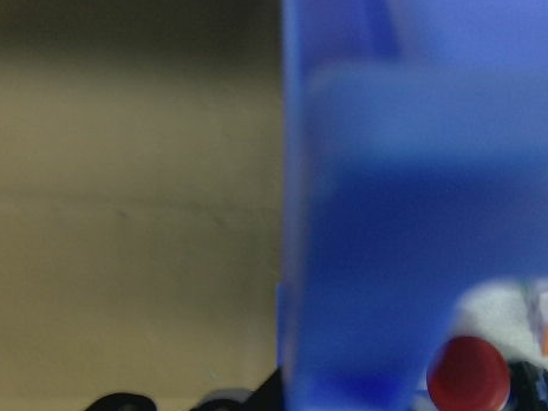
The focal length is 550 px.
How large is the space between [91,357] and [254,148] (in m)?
0.192

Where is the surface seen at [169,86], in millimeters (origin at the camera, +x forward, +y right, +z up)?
(301, -58, 66)

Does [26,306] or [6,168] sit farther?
[26,306]

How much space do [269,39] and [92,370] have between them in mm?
260

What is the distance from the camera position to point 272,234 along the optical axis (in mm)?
347

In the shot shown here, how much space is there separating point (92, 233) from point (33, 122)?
7.6 centimetres

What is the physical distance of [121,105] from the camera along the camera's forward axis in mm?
304

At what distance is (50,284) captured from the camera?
0.354 metres

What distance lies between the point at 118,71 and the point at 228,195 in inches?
3.75

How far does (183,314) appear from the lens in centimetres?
37.1

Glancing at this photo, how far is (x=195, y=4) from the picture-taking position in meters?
0.282

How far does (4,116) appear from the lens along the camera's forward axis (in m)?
0.302

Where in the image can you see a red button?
[467, 377]

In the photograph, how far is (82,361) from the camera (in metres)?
0.384

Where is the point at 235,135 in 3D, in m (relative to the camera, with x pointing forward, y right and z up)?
(0.316, -0.022, 0.041)

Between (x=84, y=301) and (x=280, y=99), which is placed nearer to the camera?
(x=280, y=99)

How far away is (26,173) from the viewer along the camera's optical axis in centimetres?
31.8

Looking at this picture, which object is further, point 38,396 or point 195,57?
point 38,396
